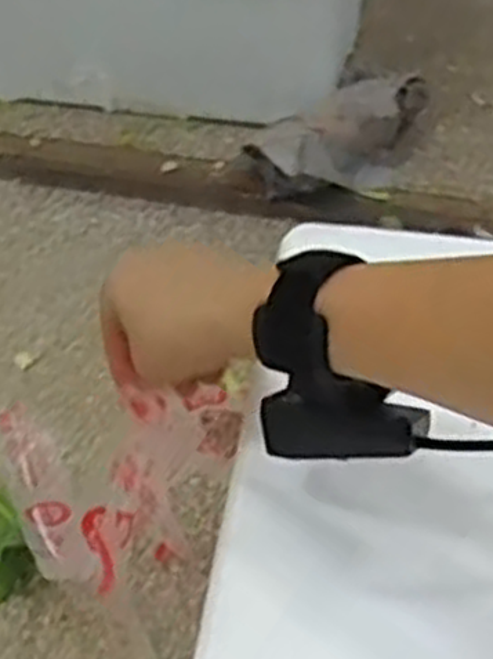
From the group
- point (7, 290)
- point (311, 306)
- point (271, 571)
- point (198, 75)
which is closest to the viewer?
point (311, 306)

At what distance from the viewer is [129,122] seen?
1.160m

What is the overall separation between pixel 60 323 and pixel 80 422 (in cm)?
12.1

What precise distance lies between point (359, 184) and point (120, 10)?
0.312 m

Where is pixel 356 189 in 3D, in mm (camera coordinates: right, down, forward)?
(114, -145, 1059)

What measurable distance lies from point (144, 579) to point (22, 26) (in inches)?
25.83

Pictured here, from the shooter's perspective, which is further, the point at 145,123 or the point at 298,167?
the point at 145,123

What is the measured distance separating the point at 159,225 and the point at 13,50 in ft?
0.977

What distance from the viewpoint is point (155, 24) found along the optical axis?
1.069 metres

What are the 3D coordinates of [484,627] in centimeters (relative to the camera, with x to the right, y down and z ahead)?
(10.1, 12.7, 44.1)

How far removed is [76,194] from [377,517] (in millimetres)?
675

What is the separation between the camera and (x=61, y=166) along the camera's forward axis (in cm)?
111.8

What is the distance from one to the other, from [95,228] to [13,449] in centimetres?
28.1

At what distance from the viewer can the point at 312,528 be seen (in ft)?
1.549

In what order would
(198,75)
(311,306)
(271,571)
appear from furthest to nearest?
(198,75) → (271,571) → (311,306)

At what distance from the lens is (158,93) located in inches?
44.86

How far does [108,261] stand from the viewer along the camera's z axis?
0.992 metres

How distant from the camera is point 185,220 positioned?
104.0 centimetres

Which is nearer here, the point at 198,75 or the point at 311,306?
the point at 311,306

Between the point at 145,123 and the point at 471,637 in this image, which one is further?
the point at 145,123

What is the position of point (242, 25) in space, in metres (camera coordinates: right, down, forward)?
(-0.005, -0.315, 1.050)

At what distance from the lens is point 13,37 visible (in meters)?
1.130

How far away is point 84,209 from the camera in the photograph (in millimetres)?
1048
